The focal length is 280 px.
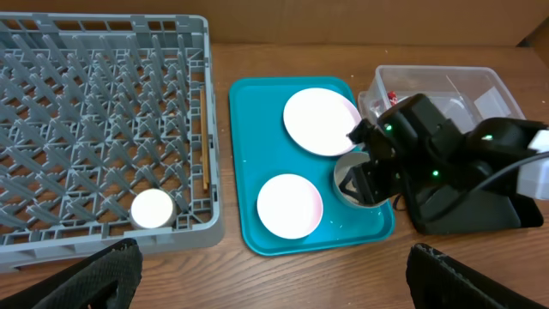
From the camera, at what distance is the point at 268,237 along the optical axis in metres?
0.514

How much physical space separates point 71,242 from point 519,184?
0.550m

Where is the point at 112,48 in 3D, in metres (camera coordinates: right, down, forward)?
(-0.382, -0.250, 0.649)

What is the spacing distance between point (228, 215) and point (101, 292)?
1.514ft

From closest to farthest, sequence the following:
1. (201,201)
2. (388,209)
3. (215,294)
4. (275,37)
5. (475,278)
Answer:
1. (475,278)
2. (215,294)
3. (201,201)
4. (388,209)
5. (275,37)

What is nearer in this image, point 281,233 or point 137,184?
point 281,233

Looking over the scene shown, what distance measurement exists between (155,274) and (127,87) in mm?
384

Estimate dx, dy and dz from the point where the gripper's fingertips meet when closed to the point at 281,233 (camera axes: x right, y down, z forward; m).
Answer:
(0.012, 0.101, 0.381)

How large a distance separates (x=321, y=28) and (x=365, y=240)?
0.549 m

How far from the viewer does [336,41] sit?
0.793 meters

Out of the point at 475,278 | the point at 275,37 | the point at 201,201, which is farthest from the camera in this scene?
the point at 275,37

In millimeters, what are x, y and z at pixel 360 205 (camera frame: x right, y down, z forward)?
(161, 96, 529)

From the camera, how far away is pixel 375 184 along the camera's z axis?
43.4 cm

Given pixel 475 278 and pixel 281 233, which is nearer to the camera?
pixel 475 278

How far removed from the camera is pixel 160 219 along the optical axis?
1.324 feet

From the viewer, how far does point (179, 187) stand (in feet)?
1.753

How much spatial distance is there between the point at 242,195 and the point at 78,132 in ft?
1.130

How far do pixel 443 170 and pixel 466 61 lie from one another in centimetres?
70.1

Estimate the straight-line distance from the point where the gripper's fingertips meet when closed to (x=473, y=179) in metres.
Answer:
0.306

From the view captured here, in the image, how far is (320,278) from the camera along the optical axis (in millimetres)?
497

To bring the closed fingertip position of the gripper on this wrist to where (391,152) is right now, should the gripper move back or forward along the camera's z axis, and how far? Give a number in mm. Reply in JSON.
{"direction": "forward", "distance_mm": 314}

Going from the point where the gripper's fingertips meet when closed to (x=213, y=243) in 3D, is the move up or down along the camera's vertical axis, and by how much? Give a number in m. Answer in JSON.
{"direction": "down", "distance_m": 0.120}

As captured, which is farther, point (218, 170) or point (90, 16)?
point (90, 16)

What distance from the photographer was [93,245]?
1.299ft

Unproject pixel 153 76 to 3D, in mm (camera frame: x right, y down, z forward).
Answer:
(-263, -169, 600)

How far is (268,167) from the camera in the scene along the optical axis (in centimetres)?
58.5

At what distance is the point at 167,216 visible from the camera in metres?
0.407
